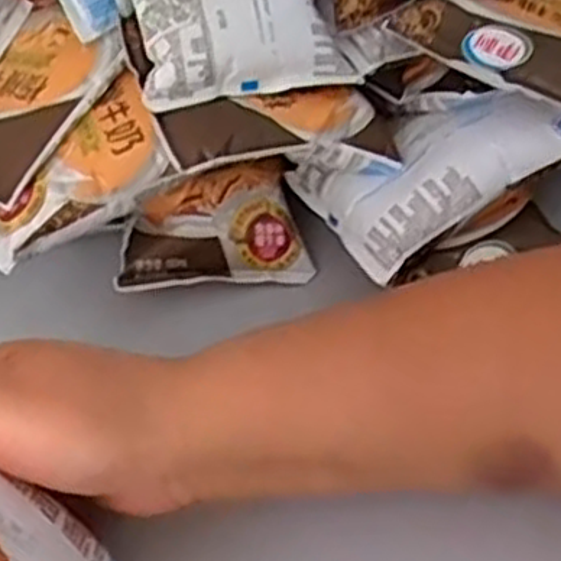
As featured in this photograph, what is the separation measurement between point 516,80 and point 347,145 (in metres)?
0.082

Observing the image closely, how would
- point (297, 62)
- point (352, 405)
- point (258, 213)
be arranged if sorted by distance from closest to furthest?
point (352, 405) < point (297, 62) < point (258, 213)

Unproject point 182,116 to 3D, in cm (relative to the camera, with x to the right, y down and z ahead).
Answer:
(-4.2, -7.1, 40.1)

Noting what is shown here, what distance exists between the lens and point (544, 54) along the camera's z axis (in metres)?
0.422

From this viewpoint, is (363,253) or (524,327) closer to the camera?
(524,327)

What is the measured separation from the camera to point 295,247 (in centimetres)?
46.6

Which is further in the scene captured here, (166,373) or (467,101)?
(467,101)

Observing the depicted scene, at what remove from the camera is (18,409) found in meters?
0.320

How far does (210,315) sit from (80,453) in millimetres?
160

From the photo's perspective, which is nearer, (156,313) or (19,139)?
(19,139)

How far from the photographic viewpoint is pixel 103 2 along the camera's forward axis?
0.433m

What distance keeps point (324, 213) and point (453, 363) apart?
137mm

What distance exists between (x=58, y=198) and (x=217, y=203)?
79mm

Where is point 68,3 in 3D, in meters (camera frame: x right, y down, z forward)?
(-0.099, -0.129, 0.429)

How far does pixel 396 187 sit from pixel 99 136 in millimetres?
138

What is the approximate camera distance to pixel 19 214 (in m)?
0.416

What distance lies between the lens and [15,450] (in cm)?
32.3

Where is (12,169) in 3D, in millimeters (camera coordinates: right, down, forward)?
(-122, -50, 424)

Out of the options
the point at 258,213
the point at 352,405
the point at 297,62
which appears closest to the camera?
the point at 352,405

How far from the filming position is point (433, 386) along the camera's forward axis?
343 millimetres

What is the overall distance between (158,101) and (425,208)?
127 mm

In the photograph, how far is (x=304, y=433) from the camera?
341 millimetres

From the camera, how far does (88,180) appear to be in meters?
0.418
